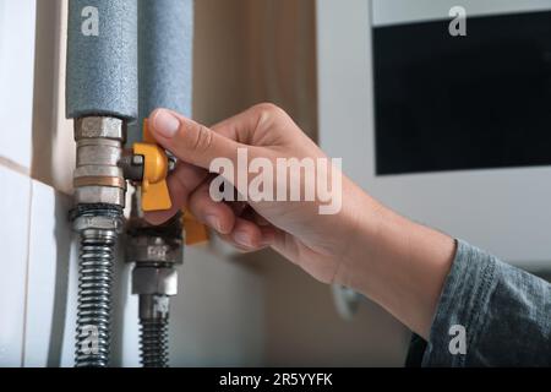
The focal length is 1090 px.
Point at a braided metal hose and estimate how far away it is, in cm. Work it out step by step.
Pixel: (94, 298)
Edge pixels: (91, 366), (98, 229)
Size in the image = √((98 - 91)² + (366 - 229)²) = 137 px
Real size ≈ 7.6 cm
Distance from the camera = focal length · real size / size in the image = 1090 · 7.6 / 137 = 60.5 cm
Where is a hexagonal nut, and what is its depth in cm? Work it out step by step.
Pixel: (153, 251)
Edge pixels: (126, 249), (183, 254)
Size in the image = √((183 - 126)² + (254 - 249)²) = 57 px
Real size ≈ 3.5 cm
Distance from the camera = focal length · real size / size in the image = 1090 · 3.5 / 57 = 66.9 cm
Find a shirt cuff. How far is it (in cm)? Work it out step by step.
Pixel: (461, 308)
Edge pixels: (442, 365), (479, 249)
Size in the image = √((479 - 442)² + (365 - 249)²) = 122 px
Real size ≈ 7.1 cm
Distance from the camera = focal length · real size / size in the image = 1090 · 7.1 / 122 = 63.4 cm
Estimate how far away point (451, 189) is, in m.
0.864
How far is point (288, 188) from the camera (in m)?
0.625
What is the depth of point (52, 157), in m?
0.640
